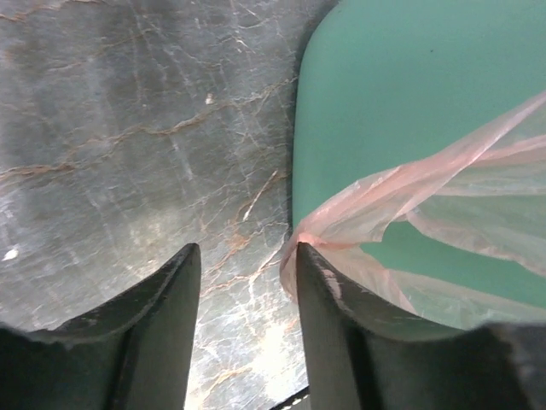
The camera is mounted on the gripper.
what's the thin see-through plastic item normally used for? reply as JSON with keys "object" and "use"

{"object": "plastic bag", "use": "holding or carrying things"}

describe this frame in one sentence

Two dark gripper fingers are over a grey marbled surface, with one finger against a translucent pinkish plastic bag that lies partly over a smooth green object with rounded corners.

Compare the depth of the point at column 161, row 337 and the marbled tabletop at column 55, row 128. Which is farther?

the marbled tabletop at column 55, row 128

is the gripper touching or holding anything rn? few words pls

touching a pinkish plastic bag

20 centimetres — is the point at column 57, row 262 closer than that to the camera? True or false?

true

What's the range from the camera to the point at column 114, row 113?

14.9 centimetres

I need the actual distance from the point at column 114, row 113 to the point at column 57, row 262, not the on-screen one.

6.7 centimetres

